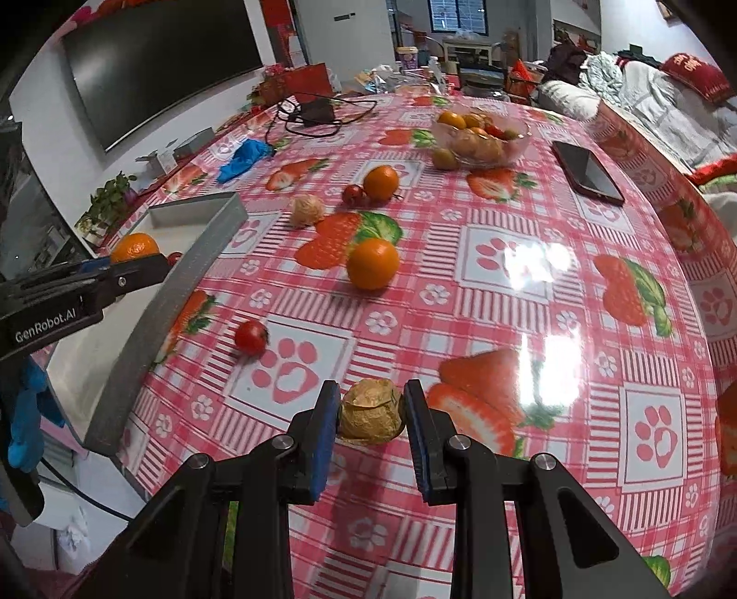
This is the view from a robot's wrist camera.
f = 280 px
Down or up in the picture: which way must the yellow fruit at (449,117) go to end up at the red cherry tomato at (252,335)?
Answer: down
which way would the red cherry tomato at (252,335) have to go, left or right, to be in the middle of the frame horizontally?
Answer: right
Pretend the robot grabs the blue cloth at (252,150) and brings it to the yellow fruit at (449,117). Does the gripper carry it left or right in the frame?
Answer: right
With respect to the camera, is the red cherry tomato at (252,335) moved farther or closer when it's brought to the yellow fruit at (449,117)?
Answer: farther
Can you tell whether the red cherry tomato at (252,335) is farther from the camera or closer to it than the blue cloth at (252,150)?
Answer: closer
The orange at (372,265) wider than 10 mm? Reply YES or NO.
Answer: YES
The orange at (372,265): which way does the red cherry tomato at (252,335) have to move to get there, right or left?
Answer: right
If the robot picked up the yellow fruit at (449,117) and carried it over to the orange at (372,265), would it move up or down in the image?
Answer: down
